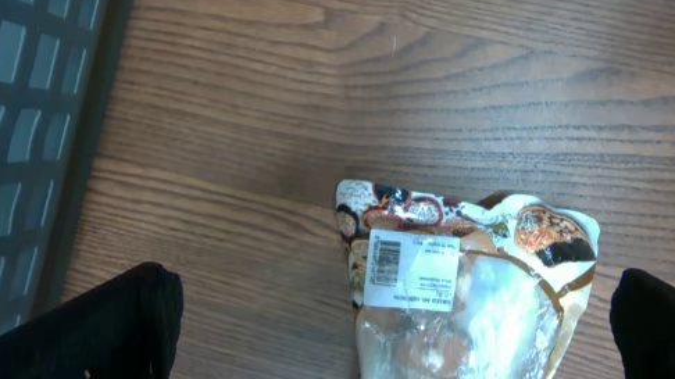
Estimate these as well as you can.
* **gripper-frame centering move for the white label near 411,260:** 0.011 metres to the right and 0.097 metres down
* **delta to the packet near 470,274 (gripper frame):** 0.043 metres to the right, 0.107 metres down and 0.117 metres forward
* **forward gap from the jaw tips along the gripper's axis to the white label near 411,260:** 0.116 metres
